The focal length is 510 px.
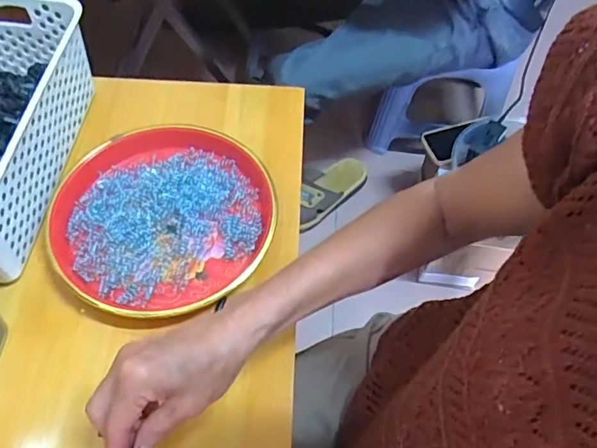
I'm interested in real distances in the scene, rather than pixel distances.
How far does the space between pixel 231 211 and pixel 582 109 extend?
1.171ft

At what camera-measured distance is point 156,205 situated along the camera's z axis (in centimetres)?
52.2

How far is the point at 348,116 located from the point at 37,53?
0.716 meters

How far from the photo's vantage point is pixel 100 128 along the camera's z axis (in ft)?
2.025

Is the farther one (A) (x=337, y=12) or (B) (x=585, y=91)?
(A) (x=337, y=12)

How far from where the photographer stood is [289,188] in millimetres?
551

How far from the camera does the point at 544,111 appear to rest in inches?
10.65

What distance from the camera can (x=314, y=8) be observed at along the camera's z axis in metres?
1.254

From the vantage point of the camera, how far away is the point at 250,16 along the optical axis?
4.180 ft

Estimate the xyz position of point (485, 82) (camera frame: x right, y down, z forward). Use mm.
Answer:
(385, -293, 1045)

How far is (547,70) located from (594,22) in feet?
0.096

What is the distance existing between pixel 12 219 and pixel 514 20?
2.838 feet

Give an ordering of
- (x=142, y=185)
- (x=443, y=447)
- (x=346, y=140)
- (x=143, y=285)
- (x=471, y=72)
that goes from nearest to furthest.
(x=443, y=447)
(x=143, y=285)
(x=142, y=185)
(x=471, y=72)
(x=346, y=140)

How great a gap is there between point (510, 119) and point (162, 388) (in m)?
0.854

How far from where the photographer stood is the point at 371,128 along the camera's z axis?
1.211m

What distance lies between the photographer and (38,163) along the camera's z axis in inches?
19.40

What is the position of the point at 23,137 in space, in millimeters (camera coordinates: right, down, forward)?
(-251, -78, 462)

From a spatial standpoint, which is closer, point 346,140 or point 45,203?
point 45,203

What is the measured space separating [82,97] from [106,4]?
1.828 feet

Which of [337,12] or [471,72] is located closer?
[471,72]

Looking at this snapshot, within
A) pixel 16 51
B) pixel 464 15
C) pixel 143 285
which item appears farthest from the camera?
pixel 464 15

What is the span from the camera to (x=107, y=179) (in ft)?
1.770

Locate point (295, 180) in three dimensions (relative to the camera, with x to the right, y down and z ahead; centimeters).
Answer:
(-0.3, -4.8, 56.2)
